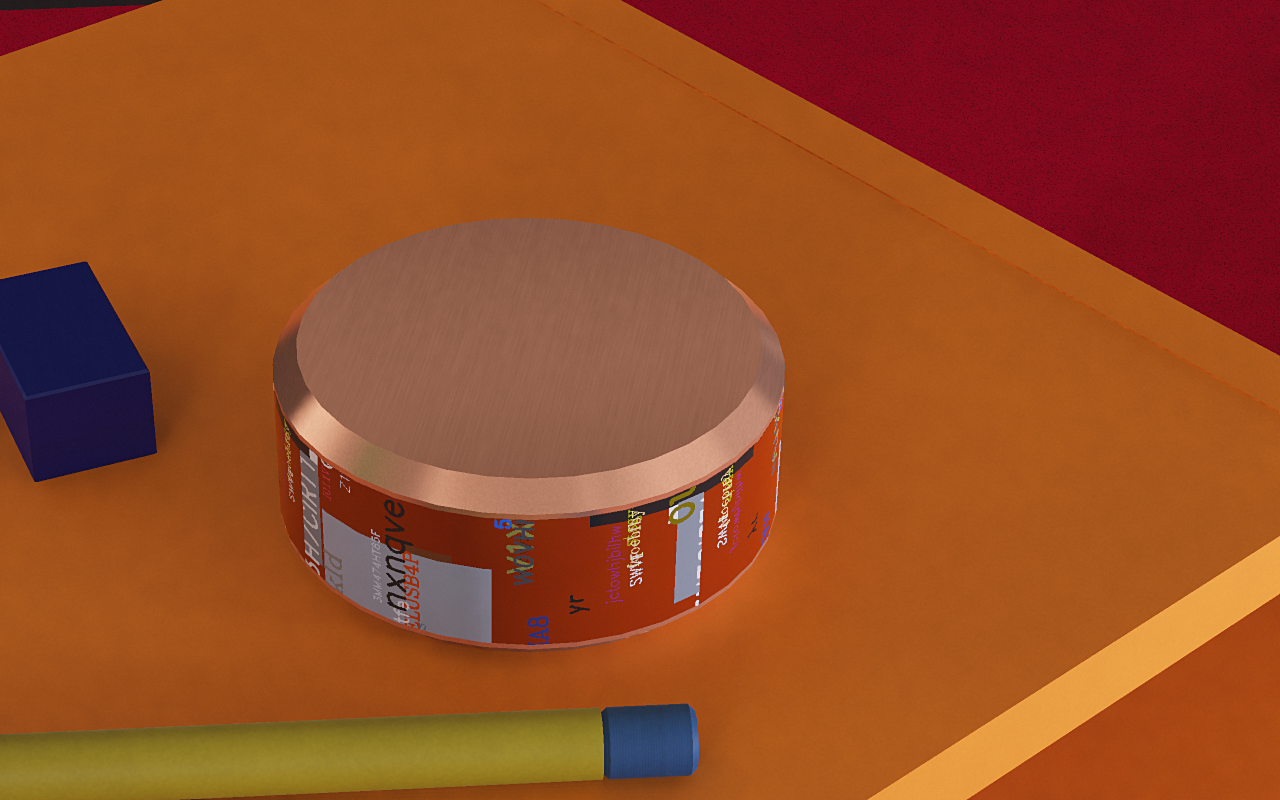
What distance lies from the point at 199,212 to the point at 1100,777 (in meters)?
0.221

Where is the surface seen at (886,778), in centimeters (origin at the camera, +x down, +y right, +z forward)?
(5.8, 3.8, 43.6)

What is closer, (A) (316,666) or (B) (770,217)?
(A) (316,666)

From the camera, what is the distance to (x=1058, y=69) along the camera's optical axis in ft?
9.515

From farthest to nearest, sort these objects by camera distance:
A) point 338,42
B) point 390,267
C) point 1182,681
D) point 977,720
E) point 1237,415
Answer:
point 338,42, point 1182,681, point 1237,415, point 390,267, point 977,720

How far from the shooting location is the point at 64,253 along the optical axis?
55.3 cm

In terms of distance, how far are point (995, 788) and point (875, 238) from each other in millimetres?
136

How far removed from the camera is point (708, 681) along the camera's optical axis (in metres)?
0.454

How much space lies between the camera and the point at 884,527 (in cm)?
48.8

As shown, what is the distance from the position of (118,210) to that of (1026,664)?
0.214 metres

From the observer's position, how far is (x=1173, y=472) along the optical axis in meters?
0.503

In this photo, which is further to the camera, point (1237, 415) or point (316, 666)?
point (1237, 415)

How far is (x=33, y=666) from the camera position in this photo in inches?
17.82

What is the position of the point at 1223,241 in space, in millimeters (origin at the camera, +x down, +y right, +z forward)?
(-147, 541, 2635)

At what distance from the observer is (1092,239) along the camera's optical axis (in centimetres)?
263.1

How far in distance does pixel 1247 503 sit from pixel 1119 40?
2.521 meters

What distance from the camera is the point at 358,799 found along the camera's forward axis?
43.0 centimetres
